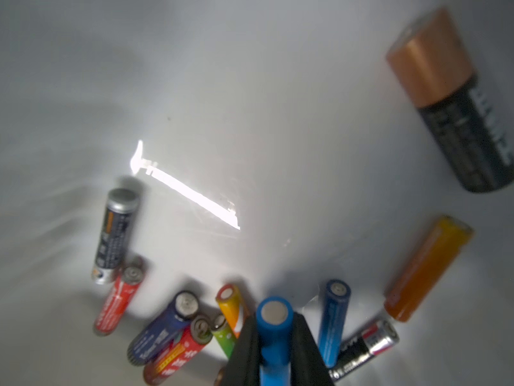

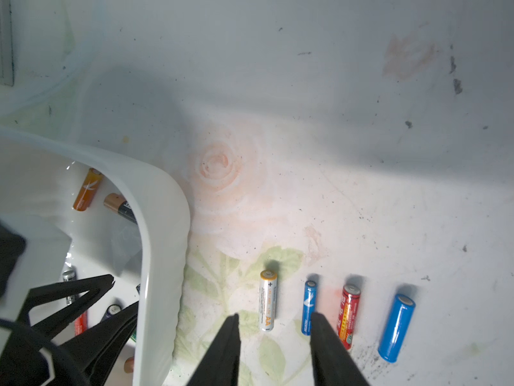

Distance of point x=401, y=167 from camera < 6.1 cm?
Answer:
no
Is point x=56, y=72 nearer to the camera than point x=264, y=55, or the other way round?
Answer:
point x=264, y=55
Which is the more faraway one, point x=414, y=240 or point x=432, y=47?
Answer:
point x=414, y=240
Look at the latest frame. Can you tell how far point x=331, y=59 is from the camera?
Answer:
15.0 cm
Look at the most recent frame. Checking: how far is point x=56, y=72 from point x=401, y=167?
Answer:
30.8 cm
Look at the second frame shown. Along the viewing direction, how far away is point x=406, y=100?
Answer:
14.1 cm
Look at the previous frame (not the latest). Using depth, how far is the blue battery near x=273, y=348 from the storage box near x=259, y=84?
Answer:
8.5 cm
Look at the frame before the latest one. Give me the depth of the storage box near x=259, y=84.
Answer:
6.6 cm
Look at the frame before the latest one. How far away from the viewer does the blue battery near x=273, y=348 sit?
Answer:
7.9 cm
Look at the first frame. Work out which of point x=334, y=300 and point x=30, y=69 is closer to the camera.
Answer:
point x=30, y=69
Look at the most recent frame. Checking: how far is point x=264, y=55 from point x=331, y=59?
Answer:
4.8 cm
